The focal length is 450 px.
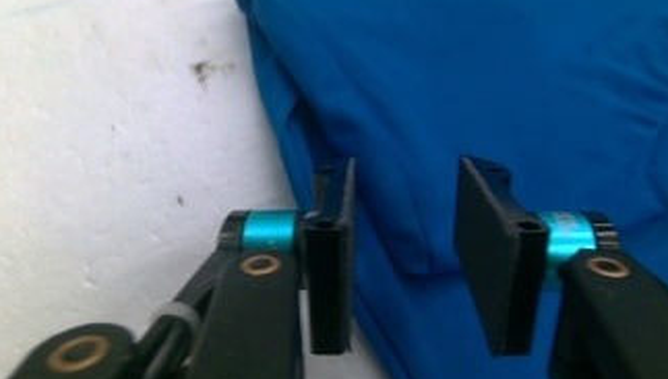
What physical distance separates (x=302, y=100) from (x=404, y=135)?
0.03m

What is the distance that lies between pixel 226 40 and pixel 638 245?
0.15 metres

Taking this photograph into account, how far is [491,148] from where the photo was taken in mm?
145

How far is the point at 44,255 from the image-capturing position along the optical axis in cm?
11.3

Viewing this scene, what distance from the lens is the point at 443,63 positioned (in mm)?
158

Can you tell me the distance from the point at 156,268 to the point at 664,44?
0.727 feet

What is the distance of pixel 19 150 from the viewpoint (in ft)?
0.41

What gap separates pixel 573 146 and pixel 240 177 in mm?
115

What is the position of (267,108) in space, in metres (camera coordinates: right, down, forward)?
(-0.020, -0.024, 0.138)

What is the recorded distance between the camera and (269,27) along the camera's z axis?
13.4 cm

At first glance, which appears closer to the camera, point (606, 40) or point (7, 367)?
point (7, 367)

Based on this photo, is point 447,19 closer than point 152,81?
No

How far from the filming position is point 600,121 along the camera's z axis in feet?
0.53

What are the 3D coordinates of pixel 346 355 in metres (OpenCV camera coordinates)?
(0.003, 0.042, 0.115)

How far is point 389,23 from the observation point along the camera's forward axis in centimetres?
15.6

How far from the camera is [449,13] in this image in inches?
6.49

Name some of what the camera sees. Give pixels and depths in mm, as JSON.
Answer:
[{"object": "shirt", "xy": [571, 88], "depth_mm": 166}]

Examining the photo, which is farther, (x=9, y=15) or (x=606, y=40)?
(x=606, y=40)
